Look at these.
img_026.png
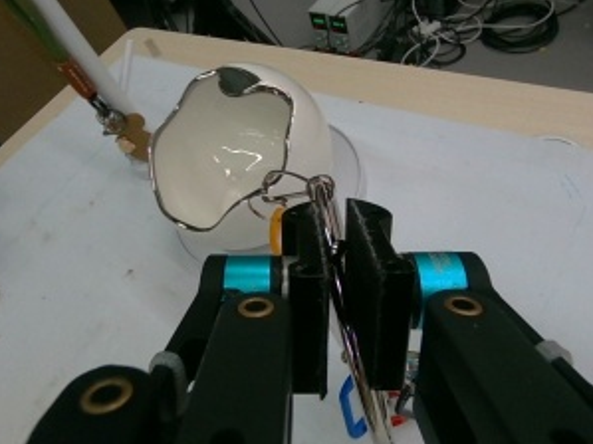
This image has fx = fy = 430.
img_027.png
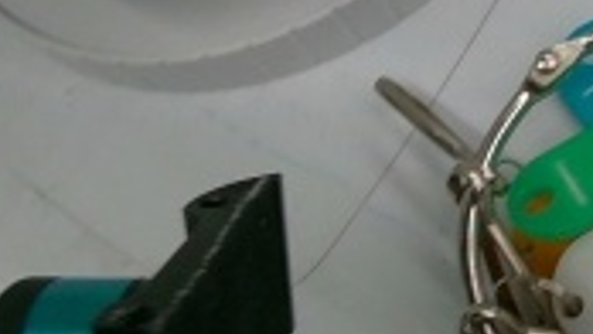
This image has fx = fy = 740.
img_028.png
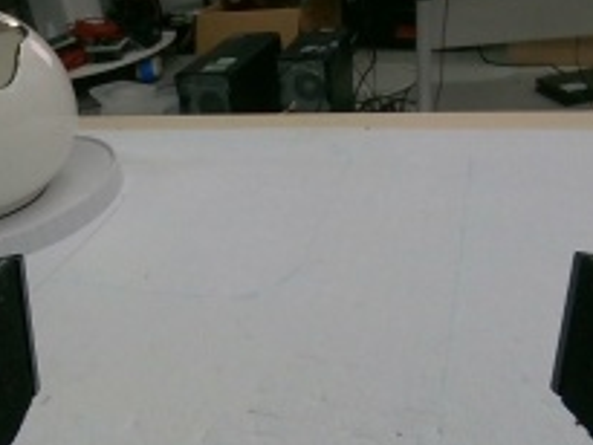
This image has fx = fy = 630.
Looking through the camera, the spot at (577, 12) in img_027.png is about 15 cm away.
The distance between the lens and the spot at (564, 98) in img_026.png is 37 cm.
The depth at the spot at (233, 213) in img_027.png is 9 cm.
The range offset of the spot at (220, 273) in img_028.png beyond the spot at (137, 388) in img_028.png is 7 cm.
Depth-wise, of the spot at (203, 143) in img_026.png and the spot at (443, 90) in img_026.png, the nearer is the spot at (203, 143) in img_026.png.
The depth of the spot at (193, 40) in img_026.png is 61 cm.
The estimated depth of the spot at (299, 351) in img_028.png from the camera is 25 cm.
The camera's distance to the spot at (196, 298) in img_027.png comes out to 7 cm.
